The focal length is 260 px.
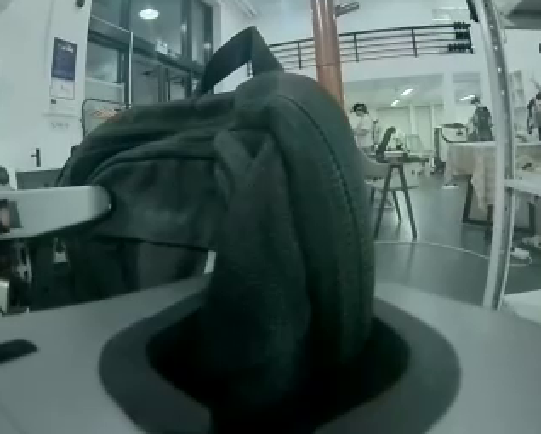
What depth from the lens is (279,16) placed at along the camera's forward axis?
4.634 meters

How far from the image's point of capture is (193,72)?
175.35 inches

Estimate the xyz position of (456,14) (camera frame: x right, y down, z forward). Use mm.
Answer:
(4181, -4172, 3644)

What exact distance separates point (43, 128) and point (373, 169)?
10.389 feet

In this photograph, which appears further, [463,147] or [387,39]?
[387,39]

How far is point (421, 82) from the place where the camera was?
446.9cm

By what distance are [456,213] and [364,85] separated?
3.846 metres

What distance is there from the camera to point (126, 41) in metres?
2.921

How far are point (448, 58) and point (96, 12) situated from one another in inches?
259.23

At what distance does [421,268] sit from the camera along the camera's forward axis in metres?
1.567

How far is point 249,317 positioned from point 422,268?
1815 millimetres

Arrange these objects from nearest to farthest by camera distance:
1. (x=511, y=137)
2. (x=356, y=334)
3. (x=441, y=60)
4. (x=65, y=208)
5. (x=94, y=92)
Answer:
(x=356, y=334) < (x=65, y=208) < (x=511, y=137) < (x=94, y=92) < (x=441, y=60)

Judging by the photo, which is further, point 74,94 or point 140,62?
point 140,62

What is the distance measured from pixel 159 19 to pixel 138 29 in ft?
1.923

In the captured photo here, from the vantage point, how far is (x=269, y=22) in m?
4.768

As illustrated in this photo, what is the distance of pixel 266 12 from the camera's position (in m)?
4.687

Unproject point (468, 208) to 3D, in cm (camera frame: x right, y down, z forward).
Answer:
(174.0, 1.5, 195.3)

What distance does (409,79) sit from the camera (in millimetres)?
4496

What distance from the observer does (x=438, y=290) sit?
4.291 feet

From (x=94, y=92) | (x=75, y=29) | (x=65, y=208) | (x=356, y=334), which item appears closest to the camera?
(x=356, y=334)

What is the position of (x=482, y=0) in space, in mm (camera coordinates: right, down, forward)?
(542, -500, 370)

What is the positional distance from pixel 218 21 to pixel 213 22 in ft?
0.504

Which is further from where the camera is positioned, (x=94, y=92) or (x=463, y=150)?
(x=94, y=92)
